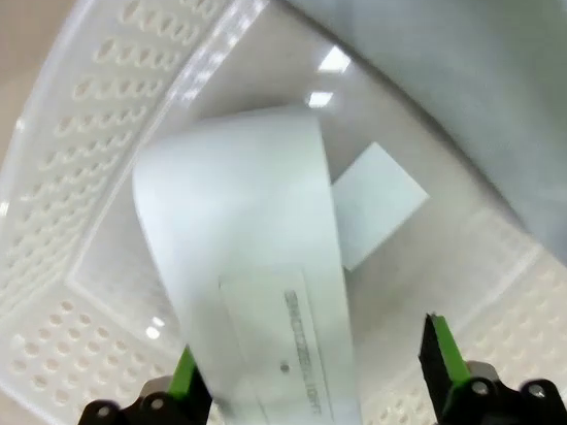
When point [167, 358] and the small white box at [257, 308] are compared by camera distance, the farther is point [167, 358].
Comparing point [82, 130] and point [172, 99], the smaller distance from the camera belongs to point [82, 130].
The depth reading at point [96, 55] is 83 millimetres.
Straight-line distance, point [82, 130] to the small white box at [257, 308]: 76 millimetres.
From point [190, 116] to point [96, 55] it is 68 millimetres.
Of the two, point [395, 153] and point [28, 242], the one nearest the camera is point [28, 242].
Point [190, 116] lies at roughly 150 millimetres from the camera.
